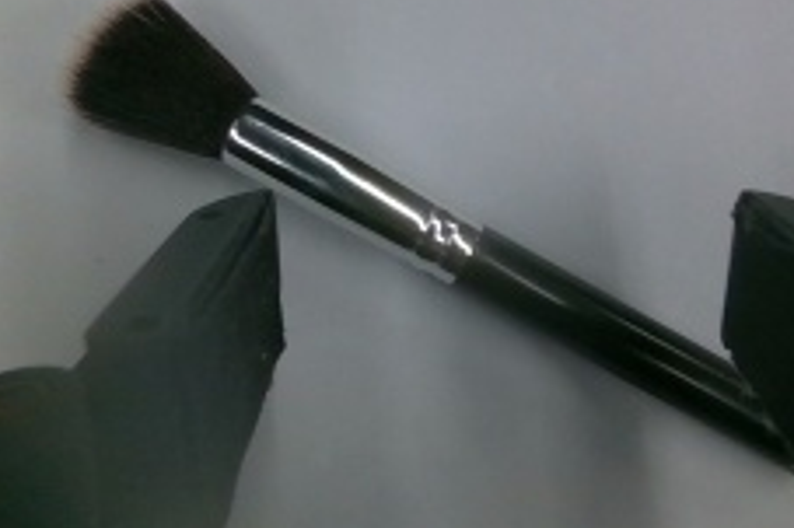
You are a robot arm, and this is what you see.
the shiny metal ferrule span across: 1.0 cm
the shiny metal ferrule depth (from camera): 13.0 cm
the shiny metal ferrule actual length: 4.6 cm
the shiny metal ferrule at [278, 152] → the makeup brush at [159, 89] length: 2.2 cm
